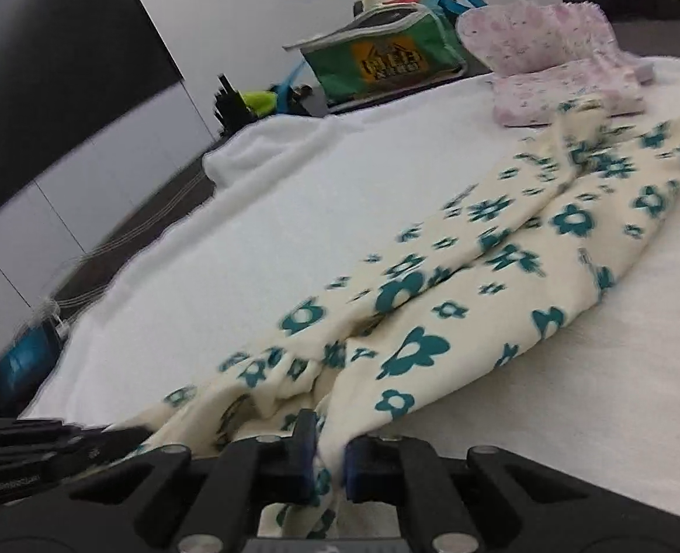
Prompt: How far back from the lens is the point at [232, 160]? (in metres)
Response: Estimated at 0.598 m.

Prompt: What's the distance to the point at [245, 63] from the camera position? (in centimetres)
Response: Estimated at 271.0 cm.

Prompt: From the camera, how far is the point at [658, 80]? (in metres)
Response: It's roughly 0.392 m from the lens.

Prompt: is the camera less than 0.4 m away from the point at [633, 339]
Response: yes

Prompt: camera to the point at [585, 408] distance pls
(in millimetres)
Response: Close to 169 mm.

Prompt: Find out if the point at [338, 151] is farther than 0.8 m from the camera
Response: no

